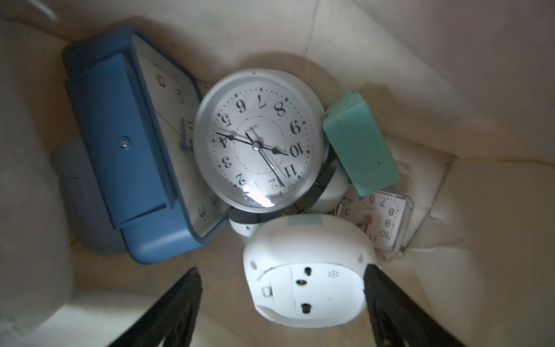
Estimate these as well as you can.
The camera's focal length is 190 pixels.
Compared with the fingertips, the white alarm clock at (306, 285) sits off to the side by 2cm to the right.
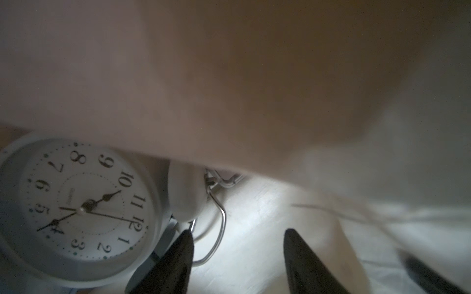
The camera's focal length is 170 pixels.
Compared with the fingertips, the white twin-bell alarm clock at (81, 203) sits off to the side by 11cm to the left.
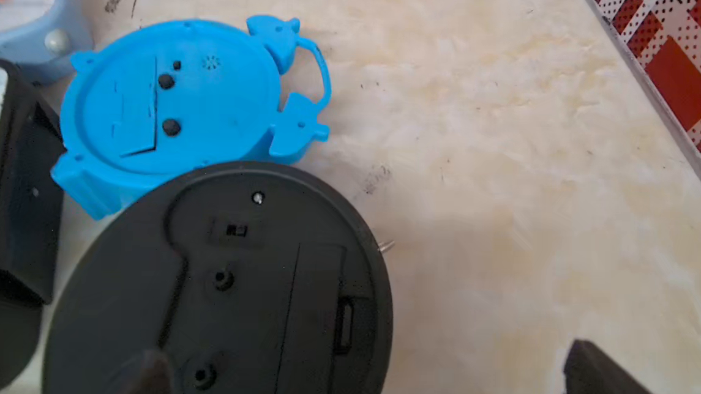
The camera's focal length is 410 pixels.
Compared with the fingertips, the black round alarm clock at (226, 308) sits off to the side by 5cm to the left.
